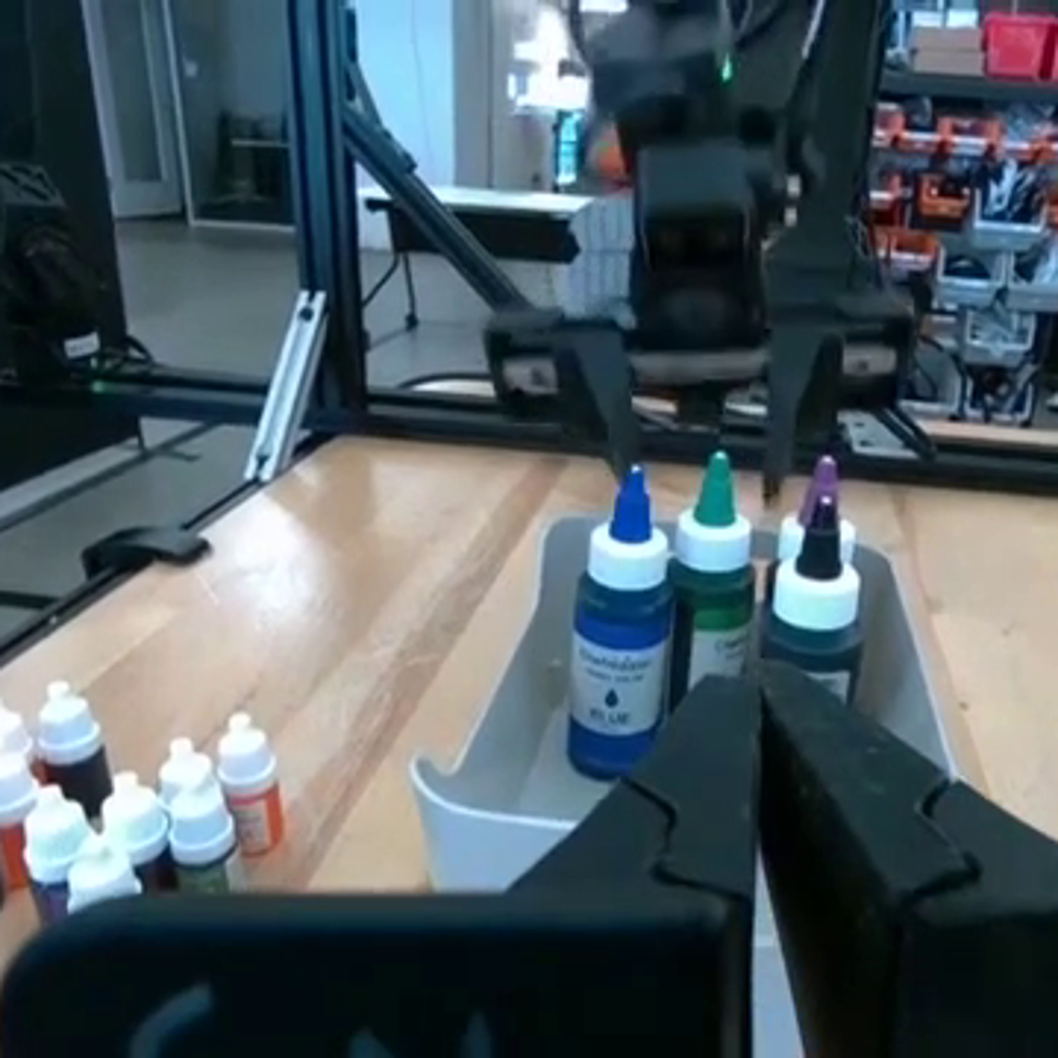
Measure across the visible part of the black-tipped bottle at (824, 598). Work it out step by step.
Actual size ≈ 2.9 cm
Edge pixels: (773, 590), (860, 604)
Apparent size = √((860 - 773)² + (604 - 590)²) = 88 px
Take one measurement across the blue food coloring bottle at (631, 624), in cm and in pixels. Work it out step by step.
Actual size ≈ 3.3 cm
Edge pixels: (577, 619), (671, 628)
Apparent size = √((671 - 577)² + (628 - 619)²) = 94 px
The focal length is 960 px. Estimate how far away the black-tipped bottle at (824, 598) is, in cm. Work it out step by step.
Distance = focal length × actual size / apparent size = 960 × 2.9 / 88 = 31.6 cm
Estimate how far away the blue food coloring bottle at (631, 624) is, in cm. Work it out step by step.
Distance = focal length × actual size / apparent size = 960 × 3.3 / 94 = 33.7 cm
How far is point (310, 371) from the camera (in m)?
0.687
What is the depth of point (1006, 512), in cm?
65.9
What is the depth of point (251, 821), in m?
0.310
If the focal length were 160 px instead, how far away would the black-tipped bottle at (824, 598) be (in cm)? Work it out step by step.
Distance = focal length × actual size / apparent size = 160 × 2.9 / 88 = 5.3 cm
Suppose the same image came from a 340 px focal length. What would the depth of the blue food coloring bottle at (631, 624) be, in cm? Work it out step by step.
Distance = focal length × actual size / apparent size = 340 × 3.3 / 94 = 11.9 cm
